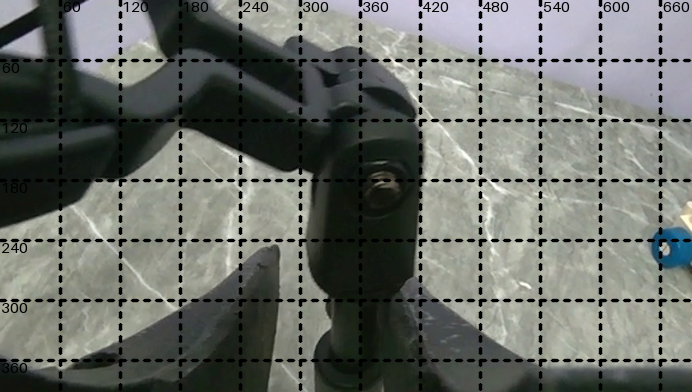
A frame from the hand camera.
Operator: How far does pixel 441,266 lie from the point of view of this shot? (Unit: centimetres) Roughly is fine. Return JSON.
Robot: {"answer_cm": 37}
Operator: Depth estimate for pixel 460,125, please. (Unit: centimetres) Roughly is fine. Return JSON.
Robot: {"answer_cm": 48}
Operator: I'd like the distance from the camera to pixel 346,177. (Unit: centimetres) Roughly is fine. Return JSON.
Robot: {"answer_cm": 8}
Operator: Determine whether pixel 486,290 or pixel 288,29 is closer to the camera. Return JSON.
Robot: {"answer": "pixel 486,290"}
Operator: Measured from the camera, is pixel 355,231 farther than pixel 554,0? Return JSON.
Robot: {"answer": false}
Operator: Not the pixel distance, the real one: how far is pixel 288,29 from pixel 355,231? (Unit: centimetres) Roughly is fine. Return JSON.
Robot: {"answer_cm": 52}
